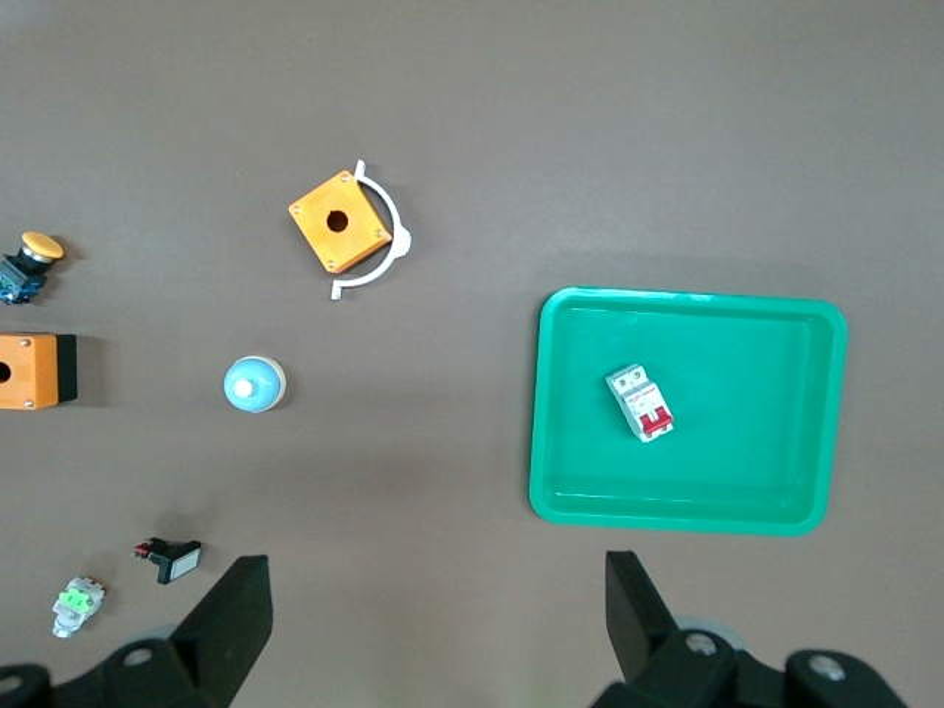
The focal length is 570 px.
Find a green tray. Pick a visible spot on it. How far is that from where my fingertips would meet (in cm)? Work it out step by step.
Where the fingertips would meet: at (437, 564), depth ≈ 16.4 cm
Green tray: at (745, 369), depth ≈ 63.9 cm
Forward = object depth − fingertip depth = 63.9 − 16.4 = 47.5 cm
Right of the fingertips ≈ 31.4 cm
Down from the fingertips ≈ -4.5 cm
Straight-line distance = √(forward² + right² + down²) = √(47.5² + 31.4² + (-4.5)²) = 57.1 cm
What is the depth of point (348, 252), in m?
0.574
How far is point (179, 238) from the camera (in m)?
0.634
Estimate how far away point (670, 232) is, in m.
0.626
